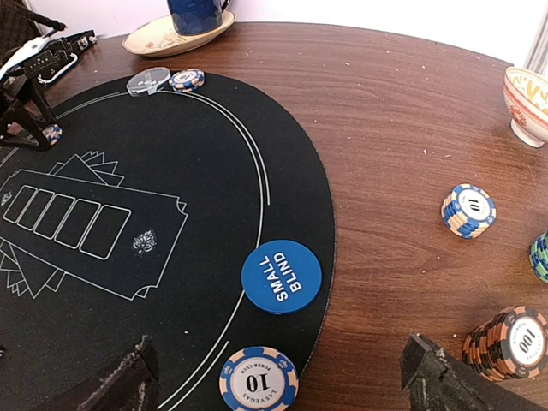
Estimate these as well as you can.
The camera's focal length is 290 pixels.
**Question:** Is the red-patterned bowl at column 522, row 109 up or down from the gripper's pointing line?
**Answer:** Up

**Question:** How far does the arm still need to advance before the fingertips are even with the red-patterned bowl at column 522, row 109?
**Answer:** 0.171 m

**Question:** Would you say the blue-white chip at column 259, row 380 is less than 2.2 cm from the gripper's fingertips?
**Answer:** No

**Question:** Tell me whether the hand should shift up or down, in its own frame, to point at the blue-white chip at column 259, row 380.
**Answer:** Down

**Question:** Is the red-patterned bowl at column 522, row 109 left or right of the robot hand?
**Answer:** Right

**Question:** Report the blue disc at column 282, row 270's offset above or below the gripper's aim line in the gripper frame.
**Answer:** Down 0.020 m

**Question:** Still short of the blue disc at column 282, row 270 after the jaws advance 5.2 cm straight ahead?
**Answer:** Yes

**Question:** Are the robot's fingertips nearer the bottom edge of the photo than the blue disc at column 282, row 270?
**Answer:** Yes

